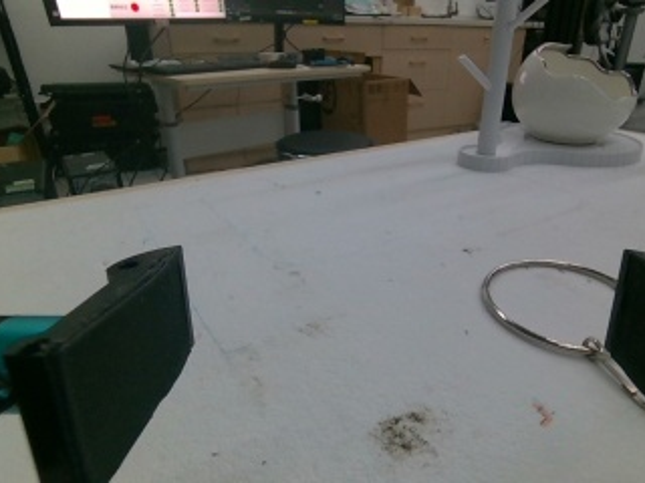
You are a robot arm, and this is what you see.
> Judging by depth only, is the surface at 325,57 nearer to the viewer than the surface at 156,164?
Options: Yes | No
Yes
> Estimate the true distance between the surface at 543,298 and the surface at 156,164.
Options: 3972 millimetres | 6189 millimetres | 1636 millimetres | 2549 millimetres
2549 millimetres
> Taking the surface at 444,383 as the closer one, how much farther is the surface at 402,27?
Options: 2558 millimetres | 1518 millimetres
2558 millimetres
